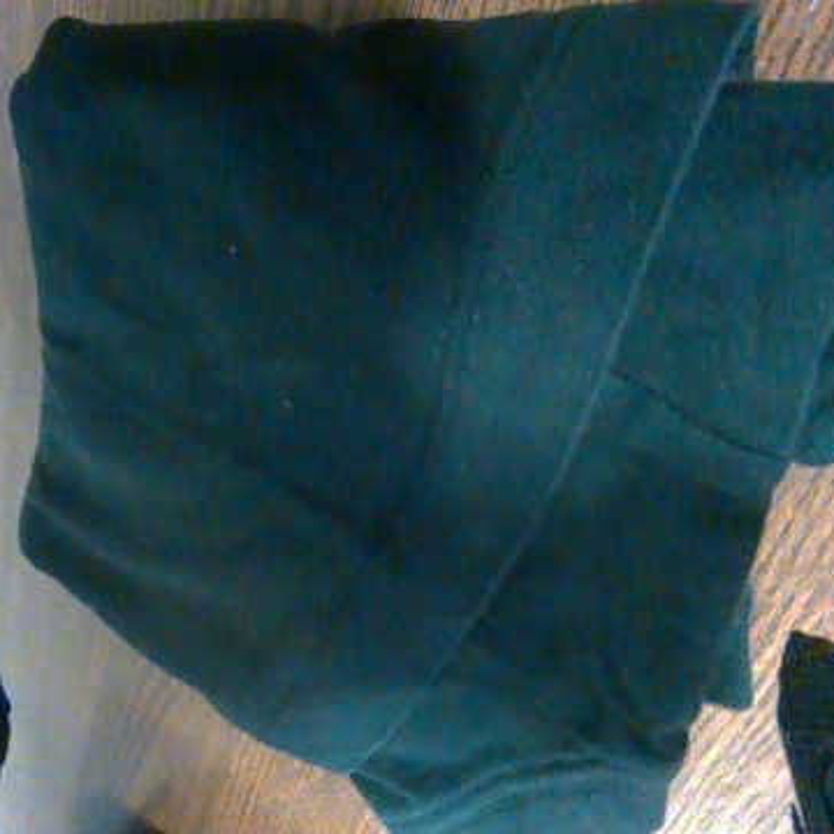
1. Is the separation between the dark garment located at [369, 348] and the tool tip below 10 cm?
yes
